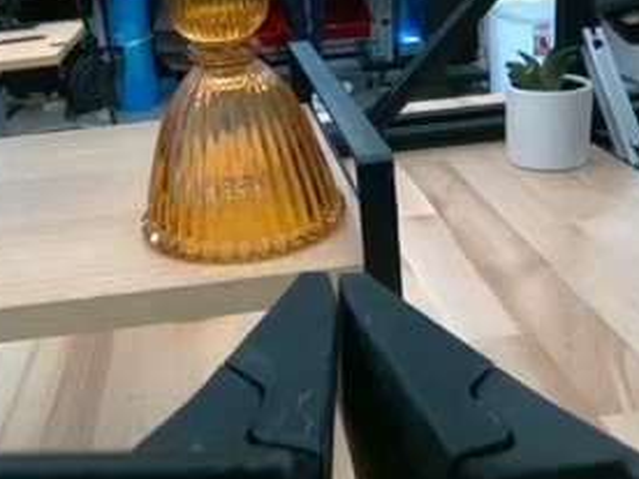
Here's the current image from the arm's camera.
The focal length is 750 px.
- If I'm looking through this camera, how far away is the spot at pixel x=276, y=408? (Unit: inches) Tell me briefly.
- Somewhere near 2.6 inches.
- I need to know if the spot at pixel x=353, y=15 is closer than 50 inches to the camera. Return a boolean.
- False
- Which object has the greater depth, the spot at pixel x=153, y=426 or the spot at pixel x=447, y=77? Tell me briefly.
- The spot at pixel x=447, y=77, by depth.
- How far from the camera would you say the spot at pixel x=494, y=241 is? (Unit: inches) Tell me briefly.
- Approximately 22.6 inches.
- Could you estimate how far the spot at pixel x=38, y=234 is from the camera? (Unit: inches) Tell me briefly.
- About 10.0 inches.
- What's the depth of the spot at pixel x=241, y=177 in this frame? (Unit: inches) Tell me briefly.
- Its depth is about 8.8 inches.
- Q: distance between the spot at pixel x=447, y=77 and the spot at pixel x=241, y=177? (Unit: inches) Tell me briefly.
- Looks like 26.1 inches.
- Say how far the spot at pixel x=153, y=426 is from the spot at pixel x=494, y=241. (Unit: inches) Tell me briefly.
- Estimated: 11.5 inches.
